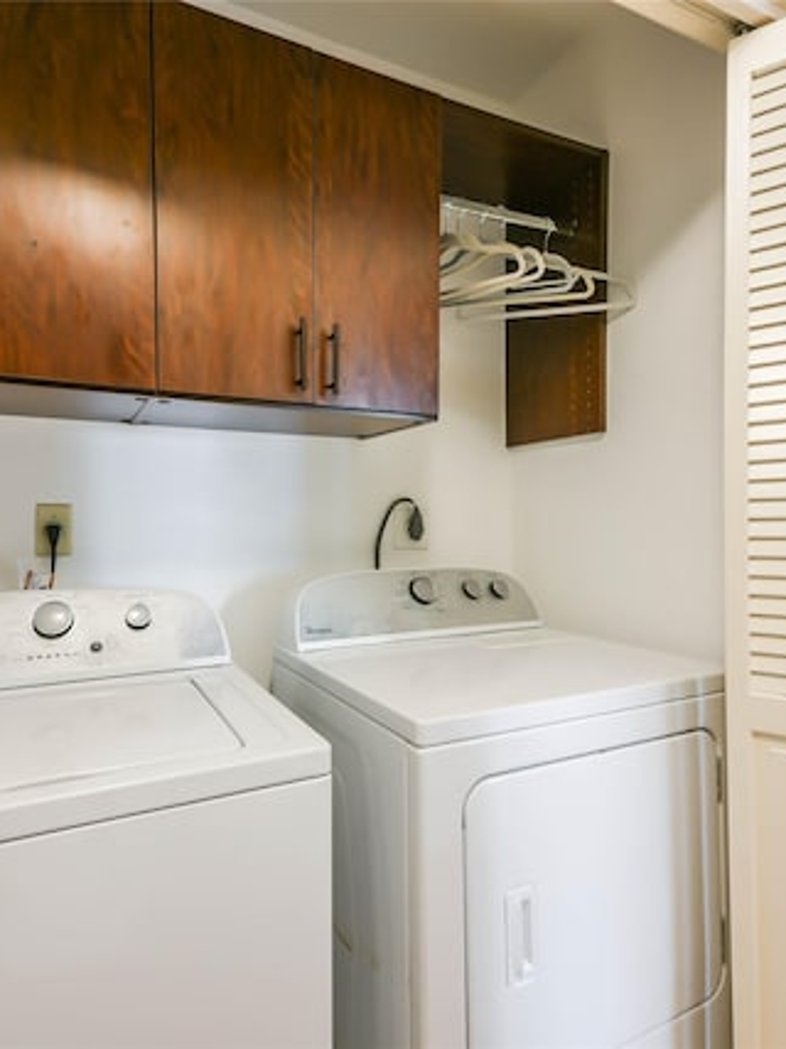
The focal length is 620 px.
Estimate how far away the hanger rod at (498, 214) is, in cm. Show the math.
Endpoints: (440, 214), (552, 219)
Real size ≈ 32.6 cm
Size in the image = √((552 − 440)² + (219 − 214)²) = 112 px
Depth = focal length × real size / size in the image = 620 × 32.6 / 112 = 180.5 cm
